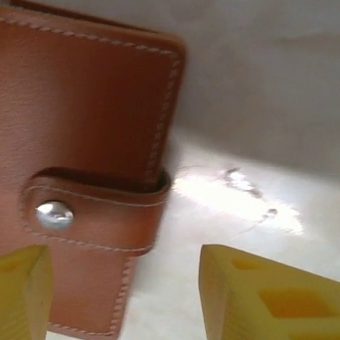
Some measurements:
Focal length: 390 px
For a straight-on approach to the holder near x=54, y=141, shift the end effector 0.02 m left and 0.02 m up.
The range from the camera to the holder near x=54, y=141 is 0.11 m.
